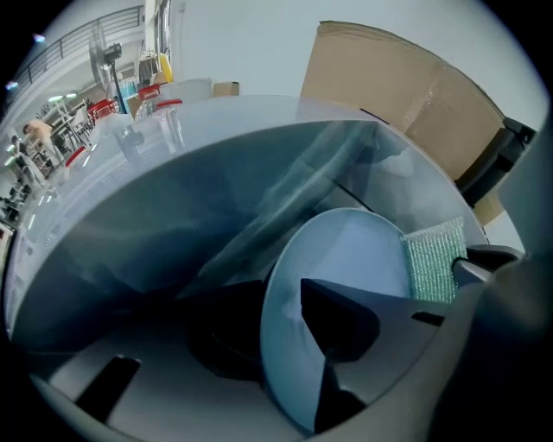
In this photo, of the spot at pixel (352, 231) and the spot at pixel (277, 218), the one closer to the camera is the spot at pixel (277, 218).
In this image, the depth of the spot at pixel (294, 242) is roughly 118 mm.
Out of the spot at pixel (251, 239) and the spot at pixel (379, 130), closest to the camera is the spot at pixel (251, 239).
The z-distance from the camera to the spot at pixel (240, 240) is 71 mm.
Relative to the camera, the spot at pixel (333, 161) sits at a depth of 99 mm.
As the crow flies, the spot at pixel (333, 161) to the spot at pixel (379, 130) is 123 mm.
